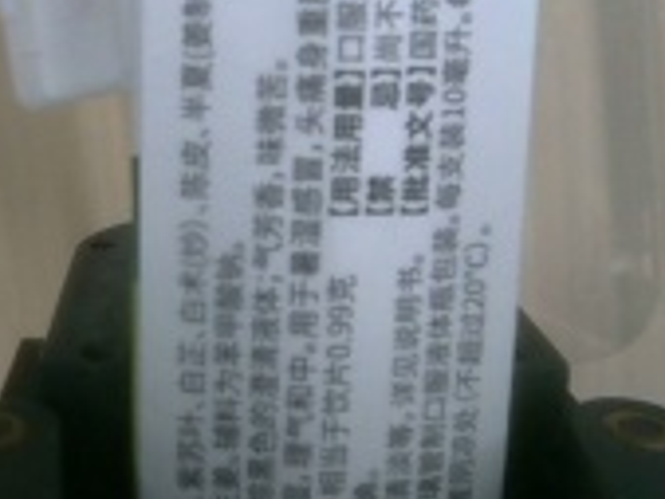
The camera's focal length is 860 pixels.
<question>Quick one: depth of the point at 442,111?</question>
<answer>Approximately 7 cm.</answer>
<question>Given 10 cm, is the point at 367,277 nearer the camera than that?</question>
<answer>yes</answer>
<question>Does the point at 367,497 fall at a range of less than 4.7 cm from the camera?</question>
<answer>no</answer>
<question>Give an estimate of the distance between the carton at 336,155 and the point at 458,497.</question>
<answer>Roughly 3 cm.</answer>
